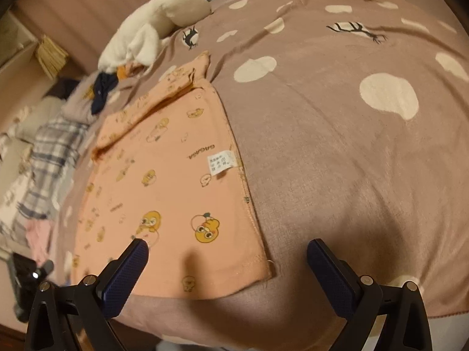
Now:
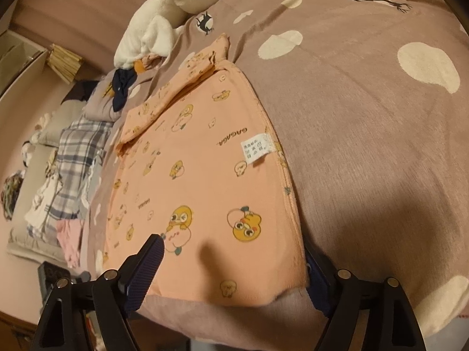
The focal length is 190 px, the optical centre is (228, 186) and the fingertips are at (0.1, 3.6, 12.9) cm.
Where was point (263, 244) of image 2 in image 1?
[221, 245]
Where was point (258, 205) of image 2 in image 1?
[219, 211]
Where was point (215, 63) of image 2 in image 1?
[194, 81]
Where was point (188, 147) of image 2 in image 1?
[161, 158]
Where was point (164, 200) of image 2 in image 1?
[136, 205]
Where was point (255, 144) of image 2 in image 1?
[220, 159]
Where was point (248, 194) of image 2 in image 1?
[210, 202]
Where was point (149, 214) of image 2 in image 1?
[120, 218]
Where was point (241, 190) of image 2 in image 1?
[205, 199]
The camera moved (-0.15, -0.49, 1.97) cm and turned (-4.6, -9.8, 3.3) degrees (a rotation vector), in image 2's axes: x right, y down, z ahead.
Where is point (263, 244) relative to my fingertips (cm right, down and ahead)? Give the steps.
Match in image 1: (221, 245)
Lens distortion: small
With the camera's turn undone = (221, 245) rotated by (4.6, 9.8, -3.3) degrees = (256, 228)
Shift in y = 228 - 244 = -16 px
Pixels from centre = 228 - 186 = 42 px
Depth = (focal length · move down - pixels from centre · move ahead) / shift = (190 · (-0.49) - 42 · 1.97) / (-16) = (-93.1 - 82.74) / (-16) = -175.84 / (-16) = 11.0 cm
Right of the camera ≈ 2.1 cm
Down from the camera ≈ 3.5 cm
From the fingertips = (right, down, depth) - fingertips = (2.1, 3.5, 11.0) - (0.1, 3.6, 12.9) = (2.0, -0.1, -1.9) cm
Is that point where the fingertips would close? maybe
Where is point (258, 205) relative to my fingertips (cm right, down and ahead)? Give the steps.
Match in image 1: (219, 211)
Lens distortion: too large to triangulate
Estimated depth ≈ 12.1 cm
Right of the camera = (x - centre x) · depth / focal length = (258 - 228) · 12.1 / 190 = 1.9 cm
Down from the camera = (y - centre y) · depth / focal length = (205 - 186) · 12.1 / 190 = 1.2 cm
From the fingertips = (right, down, depth) - fingertips = (1.9, 1.2, 12.1) - (0.1, 3.6, 12.9) = (1.8, -2.4, -0.8) cm
Is that point where the fingertips would close? no
